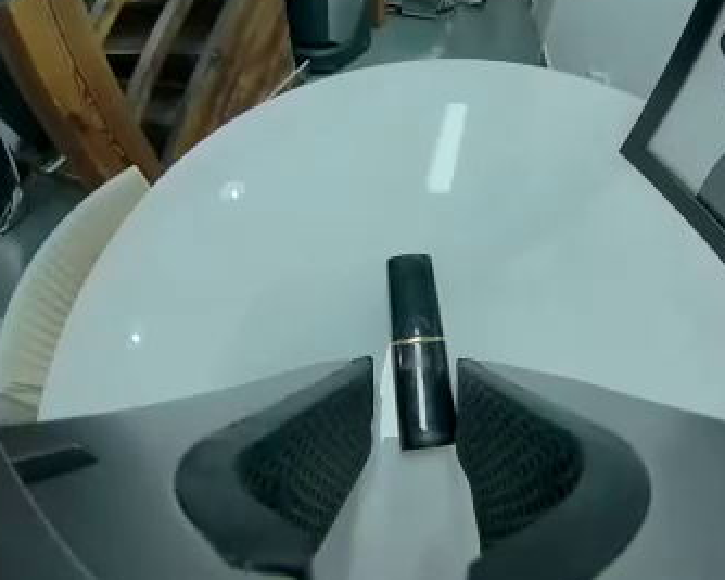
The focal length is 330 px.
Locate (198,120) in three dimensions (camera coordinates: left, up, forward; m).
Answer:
(0.606, 0.563, 1.018)

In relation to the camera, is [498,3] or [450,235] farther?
[498,3]

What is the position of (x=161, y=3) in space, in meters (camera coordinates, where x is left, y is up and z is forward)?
(0.922, 1.118, 0.956)

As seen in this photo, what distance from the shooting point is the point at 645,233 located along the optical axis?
0.486ft

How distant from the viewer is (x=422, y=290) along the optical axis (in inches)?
4.90

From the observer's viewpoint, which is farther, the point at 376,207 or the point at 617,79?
the point at 617,79

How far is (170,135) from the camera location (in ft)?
3.167

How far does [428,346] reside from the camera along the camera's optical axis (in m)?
0.120

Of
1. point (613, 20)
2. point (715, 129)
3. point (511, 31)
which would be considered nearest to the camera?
point (715, 129)

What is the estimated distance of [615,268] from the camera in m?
0.143

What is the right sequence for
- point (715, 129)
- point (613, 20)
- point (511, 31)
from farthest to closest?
point (511, 31) > point (613, 20) > point (715, 129)

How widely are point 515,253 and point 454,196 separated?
4.8 centimetres

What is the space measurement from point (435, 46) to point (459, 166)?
220.3 centimetres

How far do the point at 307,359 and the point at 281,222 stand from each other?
0.250 ft

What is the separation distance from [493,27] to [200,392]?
9.666ft

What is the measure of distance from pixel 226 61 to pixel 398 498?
1.370m

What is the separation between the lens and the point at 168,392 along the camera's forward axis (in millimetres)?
142

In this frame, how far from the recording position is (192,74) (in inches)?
37.10

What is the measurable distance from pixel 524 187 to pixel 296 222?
0.444 ft

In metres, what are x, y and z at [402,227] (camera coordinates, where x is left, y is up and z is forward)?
(-0.021, 0.033, 0.168)

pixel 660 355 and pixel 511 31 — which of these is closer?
pixel 660 355

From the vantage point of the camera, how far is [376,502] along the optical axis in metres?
0.118

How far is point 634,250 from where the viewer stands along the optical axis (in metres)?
0.145
